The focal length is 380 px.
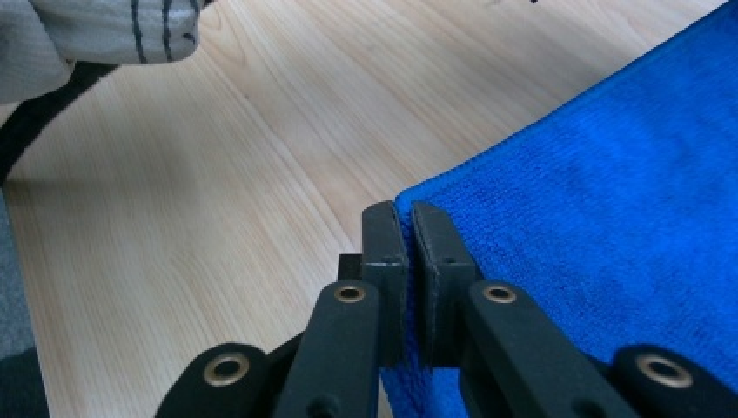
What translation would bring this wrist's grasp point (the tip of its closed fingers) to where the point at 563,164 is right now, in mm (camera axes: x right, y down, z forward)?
(57, -21, 15)

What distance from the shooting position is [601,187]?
0.126 metres

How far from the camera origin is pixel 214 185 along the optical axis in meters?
0.175

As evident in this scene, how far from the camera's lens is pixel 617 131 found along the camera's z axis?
0.463ft

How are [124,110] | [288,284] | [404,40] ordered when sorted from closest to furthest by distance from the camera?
[288,284] → [124,110] → [404,40]

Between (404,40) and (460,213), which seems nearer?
(460,213)

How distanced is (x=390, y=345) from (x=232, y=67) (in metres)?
0.198

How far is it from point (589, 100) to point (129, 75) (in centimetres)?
23.5

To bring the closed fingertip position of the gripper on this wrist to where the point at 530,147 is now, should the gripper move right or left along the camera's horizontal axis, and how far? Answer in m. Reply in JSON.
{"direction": "right", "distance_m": 0.046}

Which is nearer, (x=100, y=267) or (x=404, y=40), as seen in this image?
(x=100, y=267)

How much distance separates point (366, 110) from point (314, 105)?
2.8 centimetres

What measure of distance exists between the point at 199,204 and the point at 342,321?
0.428 feet

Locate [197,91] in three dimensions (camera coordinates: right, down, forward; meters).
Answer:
(-0.094, -0.065, 0.208)

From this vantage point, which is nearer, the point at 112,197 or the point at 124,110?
the point at 112,197

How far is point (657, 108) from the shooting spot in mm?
151

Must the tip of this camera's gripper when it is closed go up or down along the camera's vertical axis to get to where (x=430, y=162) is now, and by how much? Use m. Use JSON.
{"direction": "up", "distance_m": 0.029}

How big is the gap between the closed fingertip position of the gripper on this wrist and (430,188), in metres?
0.016

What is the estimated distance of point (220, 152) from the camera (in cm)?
18.5

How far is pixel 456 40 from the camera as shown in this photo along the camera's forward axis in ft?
0.778

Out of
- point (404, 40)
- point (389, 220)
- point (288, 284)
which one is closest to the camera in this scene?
point (389, 220)

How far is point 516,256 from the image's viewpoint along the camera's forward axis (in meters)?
0.108

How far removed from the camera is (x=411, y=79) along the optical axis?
21.7 cm

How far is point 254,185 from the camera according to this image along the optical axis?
6.89 inches

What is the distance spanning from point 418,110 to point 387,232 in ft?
0.431

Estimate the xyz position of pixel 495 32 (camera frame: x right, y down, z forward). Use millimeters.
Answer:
(82, -114, 243)

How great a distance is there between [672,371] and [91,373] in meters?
0.164

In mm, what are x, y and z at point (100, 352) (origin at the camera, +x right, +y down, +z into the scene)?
(-97, 52, 135)
